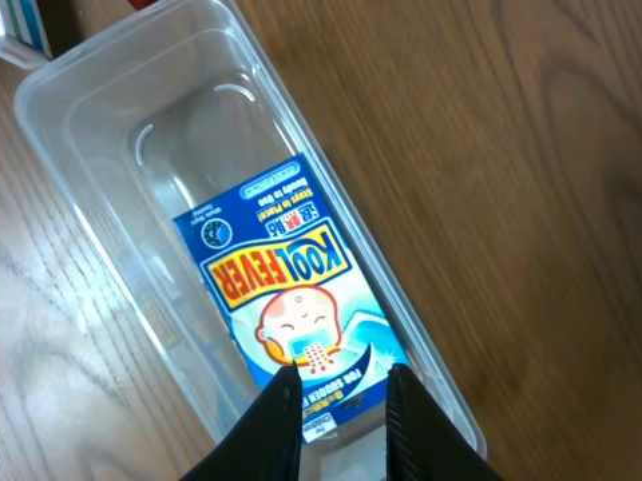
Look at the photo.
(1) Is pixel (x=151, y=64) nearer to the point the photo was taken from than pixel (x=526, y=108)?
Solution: Yes.
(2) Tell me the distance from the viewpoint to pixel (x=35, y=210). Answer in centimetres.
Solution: About 33.7 cm.
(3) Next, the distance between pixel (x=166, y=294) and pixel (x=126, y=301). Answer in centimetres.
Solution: About 3.1 cm.
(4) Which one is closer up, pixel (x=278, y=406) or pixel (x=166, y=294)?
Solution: Pixel (x=278, y=406).
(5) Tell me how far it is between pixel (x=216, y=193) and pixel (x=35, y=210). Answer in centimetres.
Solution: About 13.6 cm.
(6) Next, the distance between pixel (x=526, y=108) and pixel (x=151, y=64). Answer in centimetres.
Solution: About 27.3 cm.
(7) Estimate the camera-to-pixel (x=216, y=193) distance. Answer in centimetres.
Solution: About 33.6 cm.
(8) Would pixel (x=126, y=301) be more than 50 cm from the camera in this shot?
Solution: No.
